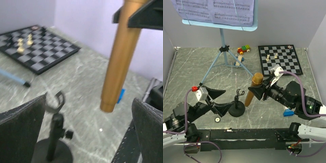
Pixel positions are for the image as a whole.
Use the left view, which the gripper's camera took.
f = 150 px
Prompt: Estimate how far the handle at (119, 58) sits to the left or right of the gripper tips.
Response: Right 4.2 centimetres.

Prompt: Project the fingertip-to-handle at (119, 58) vector onto the approach axis: how long is it?
Response: 8.1 centimetres.

